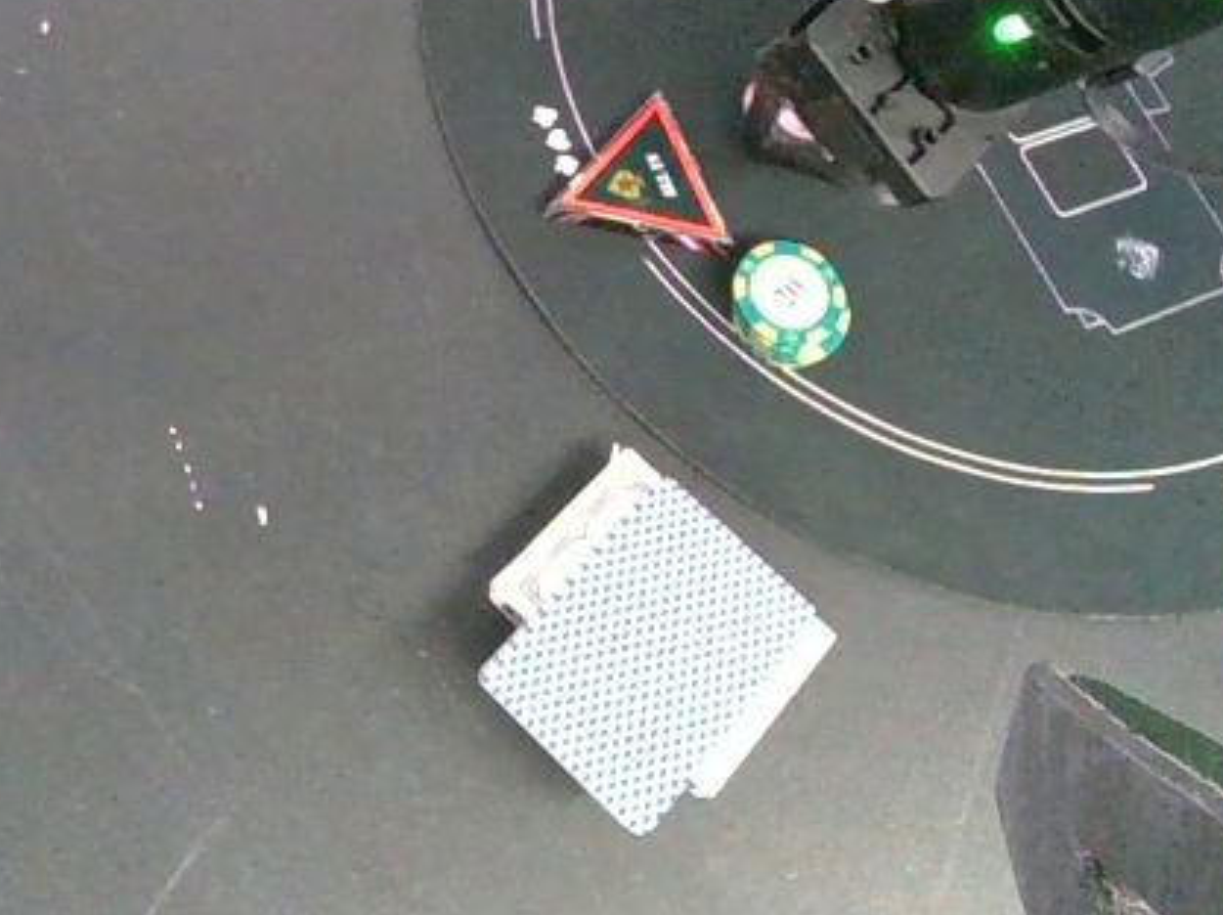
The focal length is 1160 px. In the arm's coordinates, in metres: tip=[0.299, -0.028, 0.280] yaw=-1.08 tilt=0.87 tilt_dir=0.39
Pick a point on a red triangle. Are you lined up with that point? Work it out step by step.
Red triangle: at (629, 186)
Where the gripper would land if lowered vertically: (370, 819)
Gap right in the picture ≈ 0.083 m
Gap up in the picture ≈ 0.214 m
Picture right, in the arm's axes = (cos(yaw), sin(yaw)) = (cos(-1.08), sin(-1.08)) = (0.471, -0.882)
Picture up, in the arm's axes = (-sin(yaw), cos(yaw)) = (0.882, 0.471)
Move = gap right × picture right + gap up × picture up = 0.083 × (0.471, -0.882) + 0.214 × (0.882, 0.471) = (0.228, 0.028) m
Target = tip + move = (0.299, -0.028) + (0.228, 0.028) = (0.527, 0.000) m
Distance to move = √(0.228² + 0.028²) = 0.230 m
Lined up (within 0.02 m)? 0.230 ≥ 0.02, so no
